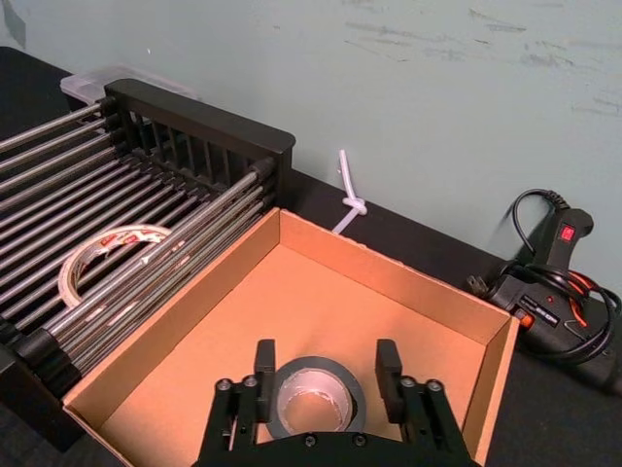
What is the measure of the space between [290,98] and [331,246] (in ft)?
0.58

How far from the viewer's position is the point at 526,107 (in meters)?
0.28

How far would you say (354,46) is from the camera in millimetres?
326

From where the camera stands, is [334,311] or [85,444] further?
[334,311]

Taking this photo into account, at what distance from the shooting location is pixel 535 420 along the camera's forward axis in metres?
0.24

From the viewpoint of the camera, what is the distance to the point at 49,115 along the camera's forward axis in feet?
1.66

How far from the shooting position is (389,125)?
1.141ft

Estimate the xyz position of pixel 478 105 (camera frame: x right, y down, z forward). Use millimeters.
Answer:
(128, -104, 295)

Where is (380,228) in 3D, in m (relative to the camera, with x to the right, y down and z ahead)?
(0.065, -0.011, 0.370)

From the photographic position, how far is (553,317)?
0.26 m

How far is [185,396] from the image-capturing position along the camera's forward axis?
0.24 meters

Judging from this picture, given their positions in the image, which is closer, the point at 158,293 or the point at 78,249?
the point at 158,293

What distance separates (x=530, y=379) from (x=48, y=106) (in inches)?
25.37

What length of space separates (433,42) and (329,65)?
99 mm

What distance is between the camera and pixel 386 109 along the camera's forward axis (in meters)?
0.34

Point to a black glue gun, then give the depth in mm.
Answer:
(554, 264), 270 mm

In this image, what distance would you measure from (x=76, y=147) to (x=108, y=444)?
0.909 feet

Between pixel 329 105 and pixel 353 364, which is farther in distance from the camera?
pixel 329 105

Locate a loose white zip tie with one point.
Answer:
(348, 191)
